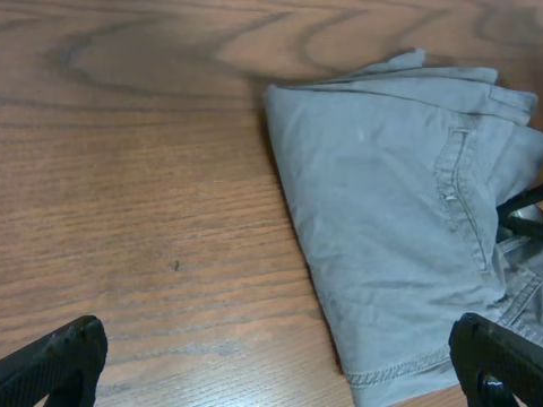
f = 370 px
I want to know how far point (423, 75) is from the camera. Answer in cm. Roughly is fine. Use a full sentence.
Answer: Looking through the camera, point (423, 75) is about 36 cm away.
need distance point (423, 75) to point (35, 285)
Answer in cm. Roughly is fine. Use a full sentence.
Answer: Taking depth into account, point (423, 75) and point (35, 285) are 38 cm apart.
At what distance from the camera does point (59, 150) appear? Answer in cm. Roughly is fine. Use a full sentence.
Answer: Point (59, 150) appears at a camera distance of 28 cm.
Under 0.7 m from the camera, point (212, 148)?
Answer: yes
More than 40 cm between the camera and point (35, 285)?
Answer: no
